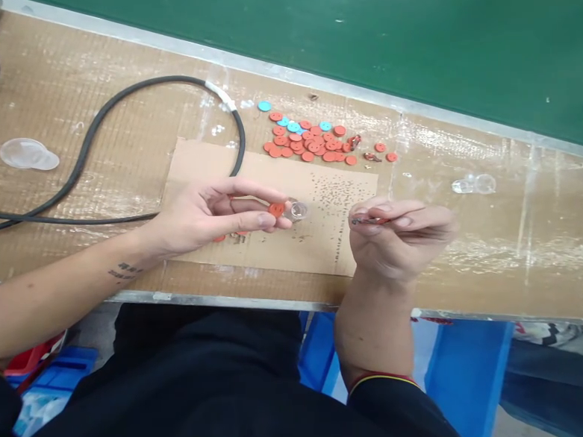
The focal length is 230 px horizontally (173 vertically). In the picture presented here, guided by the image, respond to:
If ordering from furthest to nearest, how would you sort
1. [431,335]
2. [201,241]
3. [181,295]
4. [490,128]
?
[431,335]
[490,128]
[181,295]
[201,241]

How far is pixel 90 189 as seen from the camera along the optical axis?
218mm

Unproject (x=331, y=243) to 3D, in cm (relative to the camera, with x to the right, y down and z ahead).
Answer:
(4.9, 4.4, 34.2)

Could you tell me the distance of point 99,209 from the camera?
0.223 metres

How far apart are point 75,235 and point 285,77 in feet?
1.249

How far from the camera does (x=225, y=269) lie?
286 mm

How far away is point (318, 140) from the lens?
32.8 cm

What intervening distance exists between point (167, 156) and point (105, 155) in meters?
0.070

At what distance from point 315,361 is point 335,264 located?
1.310ft

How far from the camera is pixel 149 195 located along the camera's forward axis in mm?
244

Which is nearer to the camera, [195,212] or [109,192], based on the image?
[195,212]

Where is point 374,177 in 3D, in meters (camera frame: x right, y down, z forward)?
(0.116, -0.081, 0.372)

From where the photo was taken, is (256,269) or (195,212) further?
(256,269)

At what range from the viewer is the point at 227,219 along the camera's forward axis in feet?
0.553

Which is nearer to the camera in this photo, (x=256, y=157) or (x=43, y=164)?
(x=43, y=164)

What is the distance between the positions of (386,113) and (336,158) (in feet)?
0.444

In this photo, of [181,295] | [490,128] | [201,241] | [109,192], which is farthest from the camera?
[490,128]

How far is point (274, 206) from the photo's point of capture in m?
0.182

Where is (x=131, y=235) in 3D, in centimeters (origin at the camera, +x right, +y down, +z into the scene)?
(-13.2, 2.0, 17.2)

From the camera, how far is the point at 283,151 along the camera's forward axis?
30.9cm

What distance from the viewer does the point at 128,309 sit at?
1.259 ft

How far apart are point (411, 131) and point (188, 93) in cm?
34.1

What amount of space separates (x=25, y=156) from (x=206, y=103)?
211 mm
